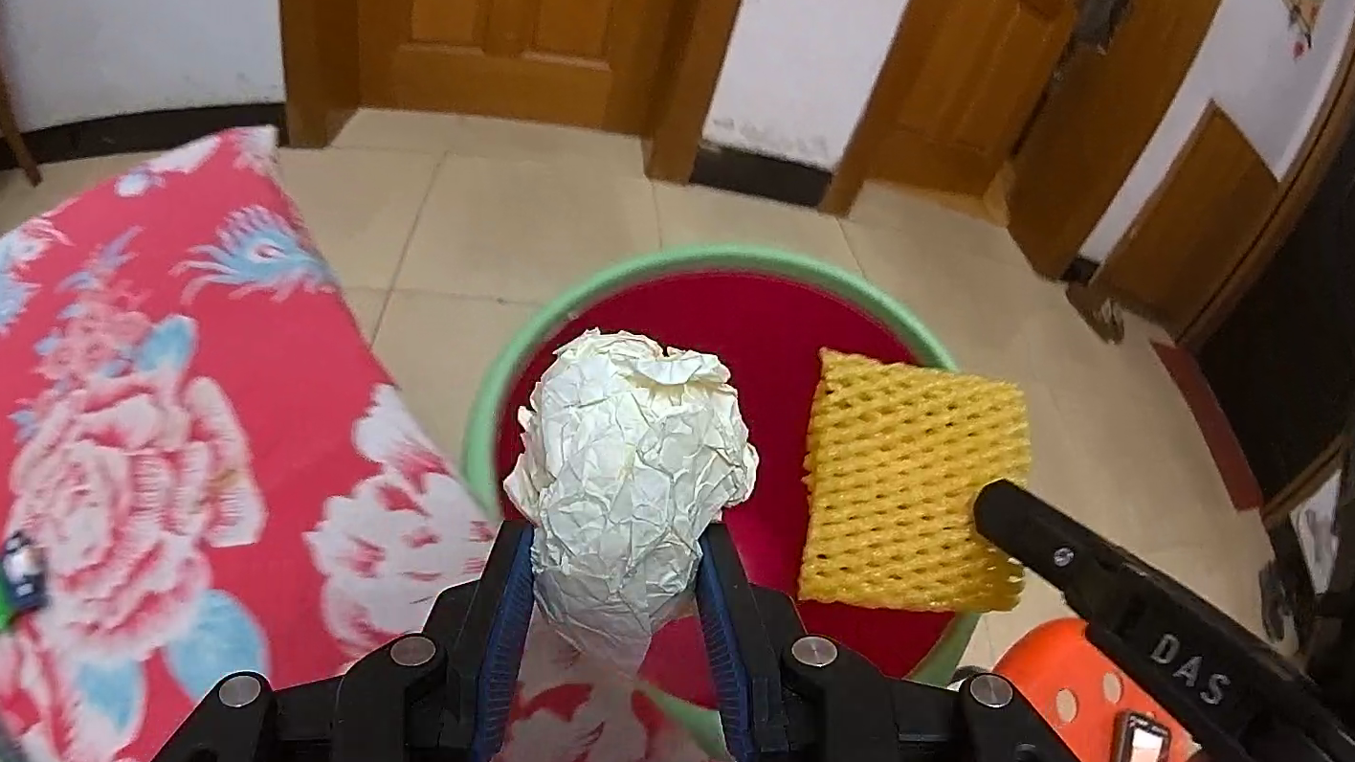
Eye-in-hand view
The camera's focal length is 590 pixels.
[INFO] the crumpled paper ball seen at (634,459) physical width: 4.0 cm
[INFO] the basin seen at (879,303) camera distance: 29.0 cm
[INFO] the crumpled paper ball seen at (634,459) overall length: 6.0 cm
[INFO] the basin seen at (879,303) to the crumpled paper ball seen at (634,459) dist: 23.4 cm
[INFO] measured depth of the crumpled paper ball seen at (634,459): 10.7 cm
